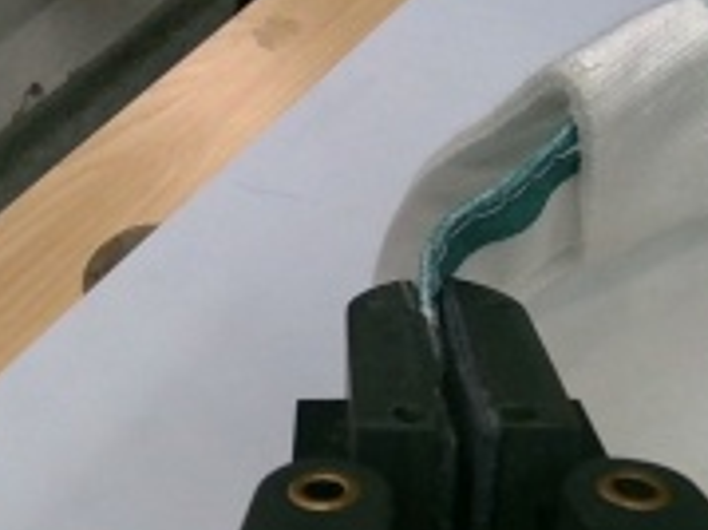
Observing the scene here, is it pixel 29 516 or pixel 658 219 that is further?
pixel 29 516

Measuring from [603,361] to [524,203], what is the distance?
0.06 m

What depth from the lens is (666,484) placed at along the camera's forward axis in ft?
0.23

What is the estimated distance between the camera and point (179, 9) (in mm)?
1497

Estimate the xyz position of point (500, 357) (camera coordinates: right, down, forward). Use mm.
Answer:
(15, 10, 89)

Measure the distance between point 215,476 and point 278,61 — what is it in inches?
9.03

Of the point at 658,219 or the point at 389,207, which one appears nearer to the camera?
the point at 658,219

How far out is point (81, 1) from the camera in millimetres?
1558

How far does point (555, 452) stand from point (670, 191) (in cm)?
7.4

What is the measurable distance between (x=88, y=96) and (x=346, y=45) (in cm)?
107.6

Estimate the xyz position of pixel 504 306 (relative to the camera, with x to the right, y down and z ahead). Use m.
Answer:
(0.018, 0.005, 0.103)

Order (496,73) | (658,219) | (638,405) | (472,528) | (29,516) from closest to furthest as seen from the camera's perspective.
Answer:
(472,528) < (658,219) < (638,405) < (29,516) < (496,73)

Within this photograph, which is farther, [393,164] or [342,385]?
[393,164]

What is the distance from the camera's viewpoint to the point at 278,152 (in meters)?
0.36

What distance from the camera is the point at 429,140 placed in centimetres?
35.3

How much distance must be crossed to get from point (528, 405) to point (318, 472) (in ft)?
0.07

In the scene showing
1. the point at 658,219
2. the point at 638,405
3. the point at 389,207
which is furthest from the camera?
the point at 389,207

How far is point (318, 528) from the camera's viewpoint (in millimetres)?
67

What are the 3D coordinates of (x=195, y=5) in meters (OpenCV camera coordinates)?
(-0.272, -0.445, 1.493)

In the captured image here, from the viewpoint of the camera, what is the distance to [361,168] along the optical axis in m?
0.35

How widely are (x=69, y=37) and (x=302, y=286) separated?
52.62 inches

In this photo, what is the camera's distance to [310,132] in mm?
369

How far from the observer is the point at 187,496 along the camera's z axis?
27.6cm
